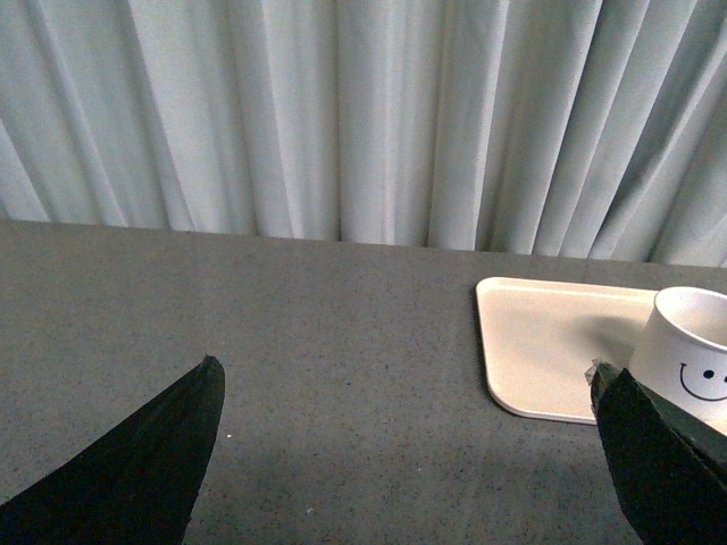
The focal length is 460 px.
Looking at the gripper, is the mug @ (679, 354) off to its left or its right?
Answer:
Right
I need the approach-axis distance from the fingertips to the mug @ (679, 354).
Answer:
7.7 in
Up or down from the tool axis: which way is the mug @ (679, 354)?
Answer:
Down
